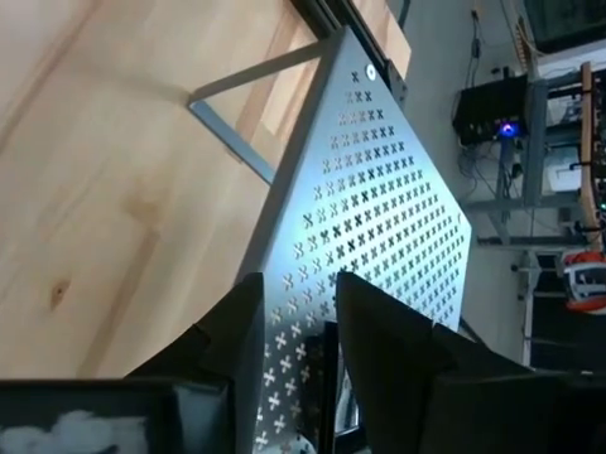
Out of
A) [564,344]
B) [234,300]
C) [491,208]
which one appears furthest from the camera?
[564,344]

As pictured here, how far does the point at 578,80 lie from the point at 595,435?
13.617ft

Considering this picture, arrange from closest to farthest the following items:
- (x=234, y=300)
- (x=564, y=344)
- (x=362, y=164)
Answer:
1. (x=234, y=300)
2. (x=362, y=164)
3. (x=564, y=344)

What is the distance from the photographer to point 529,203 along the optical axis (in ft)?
9.355

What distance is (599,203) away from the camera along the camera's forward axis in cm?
283.9

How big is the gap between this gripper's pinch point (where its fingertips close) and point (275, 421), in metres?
0.090

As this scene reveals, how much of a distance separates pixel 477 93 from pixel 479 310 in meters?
1.684

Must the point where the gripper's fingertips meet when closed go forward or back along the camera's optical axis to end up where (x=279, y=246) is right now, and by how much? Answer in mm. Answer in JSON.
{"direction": "forward", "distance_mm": 71}

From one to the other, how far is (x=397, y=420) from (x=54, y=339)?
24.4 cm

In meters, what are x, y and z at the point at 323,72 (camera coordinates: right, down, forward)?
(0.011, -0.084, 0.224)

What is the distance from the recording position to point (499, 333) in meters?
3.729

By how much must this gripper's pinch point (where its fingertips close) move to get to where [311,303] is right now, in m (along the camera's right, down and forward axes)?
(0.002, 0.017, 0.085)

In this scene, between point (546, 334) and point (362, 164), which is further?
point (546, 334)

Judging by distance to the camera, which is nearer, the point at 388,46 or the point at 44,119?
the point at 44,119

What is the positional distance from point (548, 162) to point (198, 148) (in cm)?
321.6

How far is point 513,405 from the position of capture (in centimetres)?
4.4

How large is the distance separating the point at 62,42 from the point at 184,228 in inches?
6.01

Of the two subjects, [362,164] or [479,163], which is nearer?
[362,164]

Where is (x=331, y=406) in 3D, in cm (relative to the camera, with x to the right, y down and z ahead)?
(1.3, 8.3, 19.1)

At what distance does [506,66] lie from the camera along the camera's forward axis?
4180 millimetres

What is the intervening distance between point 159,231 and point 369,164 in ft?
0.537

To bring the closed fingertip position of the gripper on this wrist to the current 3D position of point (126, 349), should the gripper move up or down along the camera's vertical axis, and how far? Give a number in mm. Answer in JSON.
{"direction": "down", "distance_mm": 68}

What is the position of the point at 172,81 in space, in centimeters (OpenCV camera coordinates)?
(-10.4, -11.5, 31.8)

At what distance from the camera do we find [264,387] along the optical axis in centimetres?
16.8

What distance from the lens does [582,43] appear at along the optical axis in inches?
153.85

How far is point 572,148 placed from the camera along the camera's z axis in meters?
3.081

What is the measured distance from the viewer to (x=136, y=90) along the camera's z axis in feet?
0.964
